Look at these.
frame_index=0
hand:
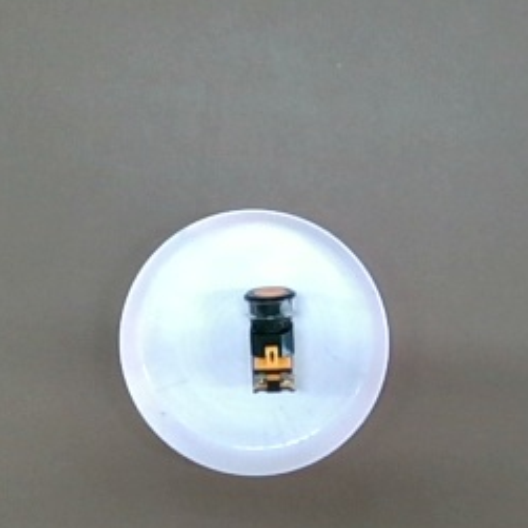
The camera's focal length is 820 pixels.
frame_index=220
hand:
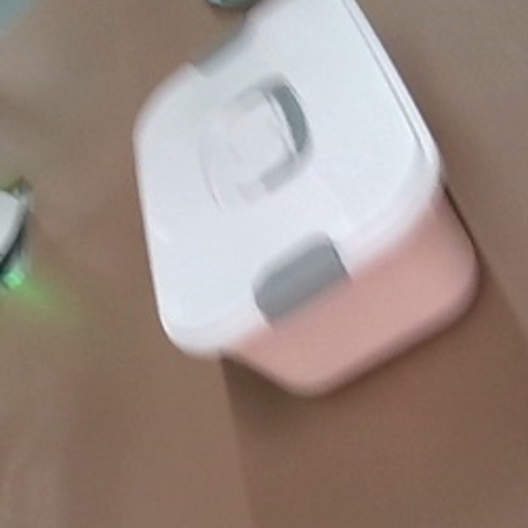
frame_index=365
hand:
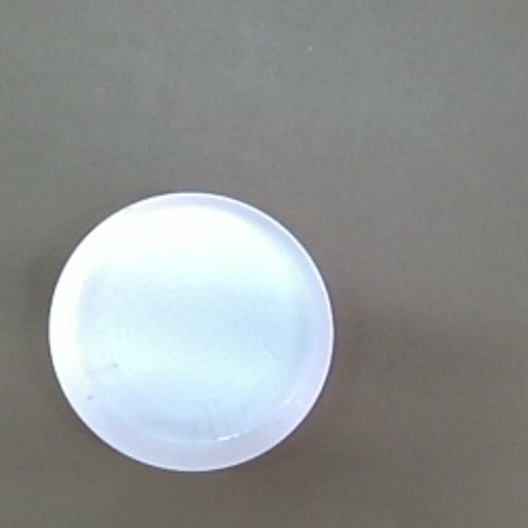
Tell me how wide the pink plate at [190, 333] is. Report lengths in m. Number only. 0.187
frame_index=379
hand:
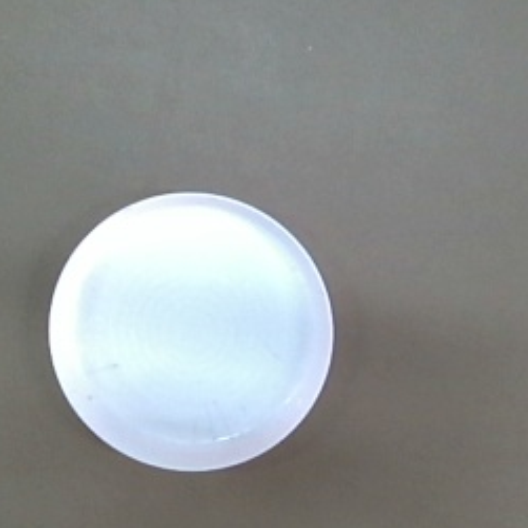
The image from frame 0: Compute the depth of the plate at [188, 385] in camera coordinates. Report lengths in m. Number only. 0.584
